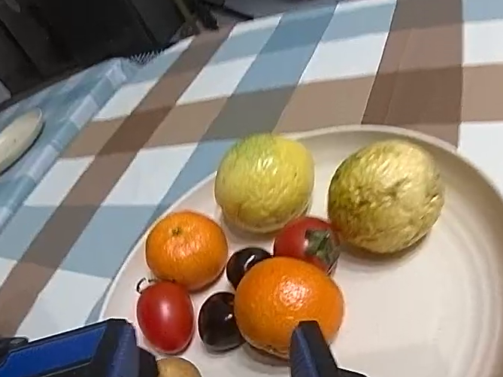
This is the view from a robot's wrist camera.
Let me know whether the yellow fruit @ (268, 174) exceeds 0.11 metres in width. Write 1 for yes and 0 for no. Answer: 0
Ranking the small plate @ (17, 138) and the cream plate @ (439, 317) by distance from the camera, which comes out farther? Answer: The small plate.
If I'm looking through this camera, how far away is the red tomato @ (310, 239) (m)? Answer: Approximately 0.192 metres.
